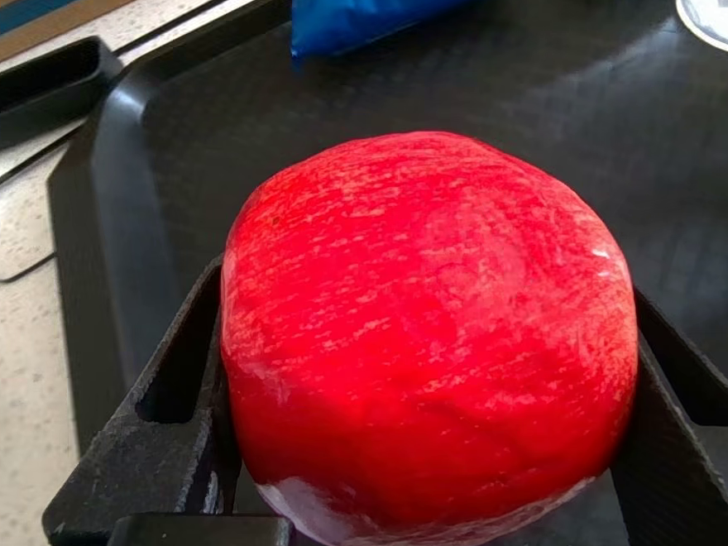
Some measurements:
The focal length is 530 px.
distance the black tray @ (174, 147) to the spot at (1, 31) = 161 millimetres
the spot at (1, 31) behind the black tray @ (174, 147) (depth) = 53 millimetres
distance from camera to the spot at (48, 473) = 255 millimetres
